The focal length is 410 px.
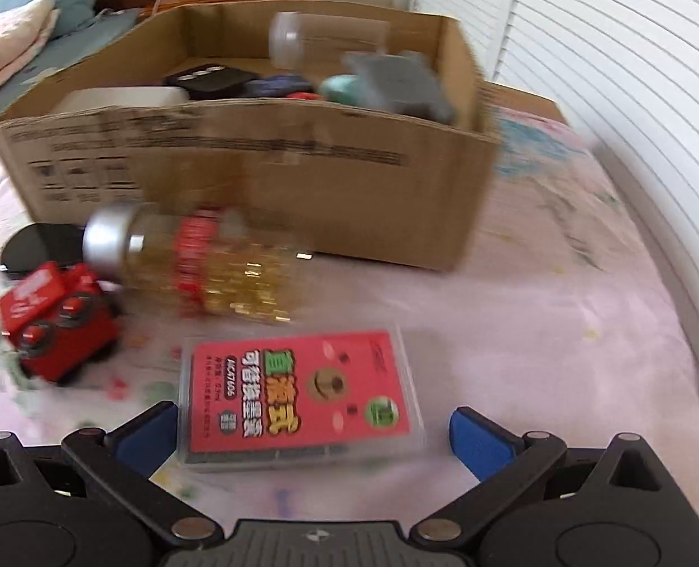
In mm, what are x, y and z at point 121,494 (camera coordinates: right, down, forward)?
(-40, 37, 58)

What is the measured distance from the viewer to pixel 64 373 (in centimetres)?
13.8

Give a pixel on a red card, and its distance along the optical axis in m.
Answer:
(298,392), 0.143 m

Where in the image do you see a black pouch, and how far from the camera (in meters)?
(44, 247), 0.179 meters

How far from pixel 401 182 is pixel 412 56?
0.198 ft

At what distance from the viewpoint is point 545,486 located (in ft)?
0.238

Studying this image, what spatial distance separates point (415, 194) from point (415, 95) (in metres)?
0.040

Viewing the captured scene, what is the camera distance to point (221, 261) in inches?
5.79

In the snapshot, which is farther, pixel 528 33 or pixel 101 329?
pixel 528 33

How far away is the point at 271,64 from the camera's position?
0.335m

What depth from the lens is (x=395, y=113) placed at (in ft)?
0.488

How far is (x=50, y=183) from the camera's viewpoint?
172mm

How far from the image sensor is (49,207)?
0.185 m

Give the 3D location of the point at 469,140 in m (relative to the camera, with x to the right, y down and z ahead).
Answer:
(0.044, -0.052, 0.140)

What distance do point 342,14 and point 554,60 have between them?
36.4 cm

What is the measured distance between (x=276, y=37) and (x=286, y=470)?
1.037 feet

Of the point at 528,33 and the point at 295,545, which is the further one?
the point at 528,33

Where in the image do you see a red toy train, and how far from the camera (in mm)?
[57,320], 134 mm

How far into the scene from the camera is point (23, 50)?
0.635 m

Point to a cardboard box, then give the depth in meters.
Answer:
[276, 175], 0.162 meters

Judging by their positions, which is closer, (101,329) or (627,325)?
(101,329)
